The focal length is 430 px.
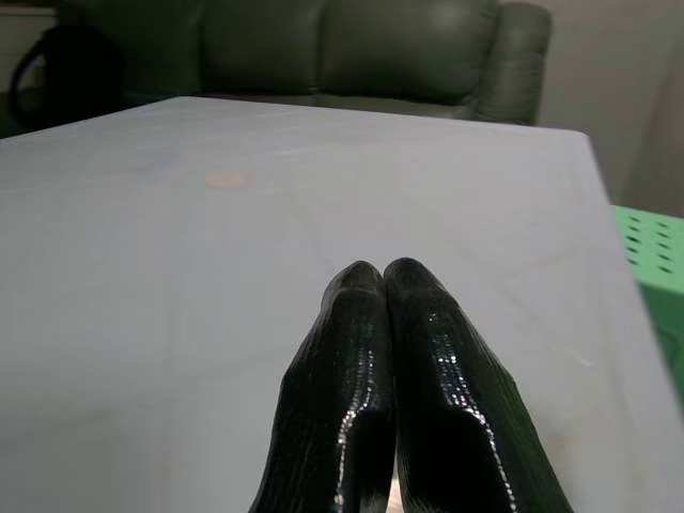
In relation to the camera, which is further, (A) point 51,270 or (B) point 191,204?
(B) point 191,204

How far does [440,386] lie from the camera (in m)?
0.06

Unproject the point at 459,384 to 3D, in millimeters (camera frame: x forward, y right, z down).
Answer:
(60, 16, 19)

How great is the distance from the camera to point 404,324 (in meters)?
0.07

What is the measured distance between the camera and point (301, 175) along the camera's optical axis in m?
0.47

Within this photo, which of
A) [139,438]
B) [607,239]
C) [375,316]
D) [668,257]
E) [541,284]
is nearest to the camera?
[375,316]

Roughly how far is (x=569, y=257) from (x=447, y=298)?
297mm

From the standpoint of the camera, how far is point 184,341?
0.24m

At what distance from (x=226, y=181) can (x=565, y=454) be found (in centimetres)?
38.4

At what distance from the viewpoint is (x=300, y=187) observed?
0.44 meters

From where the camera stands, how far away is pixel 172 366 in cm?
22.6

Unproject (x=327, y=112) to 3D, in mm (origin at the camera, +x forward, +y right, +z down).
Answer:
(877, -31, -279)

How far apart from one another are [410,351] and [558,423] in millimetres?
169

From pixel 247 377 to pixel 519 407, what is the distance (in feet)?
0.58

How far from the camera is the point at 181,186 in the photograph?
1.456 feet

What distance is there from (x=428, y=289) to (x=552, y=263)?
10.96 inches

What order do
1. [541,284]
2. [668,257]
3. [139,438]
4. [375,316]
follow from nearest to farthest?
[375,316] < [139,438] < [541,284] < [668,257]

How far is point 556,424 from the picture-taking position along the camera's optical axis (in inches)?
7.72

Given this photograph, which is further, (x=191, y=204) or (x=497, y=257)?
(x=191, y=204)

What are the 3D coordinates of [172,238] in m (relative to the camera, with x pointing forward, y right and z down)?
(0.346, -0.136, -0.010)

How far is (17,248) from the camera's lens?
13.10 inches

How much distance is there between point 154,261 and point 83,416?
138 mm

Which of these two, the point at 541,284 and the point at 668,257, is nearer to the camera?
the point at 541,284
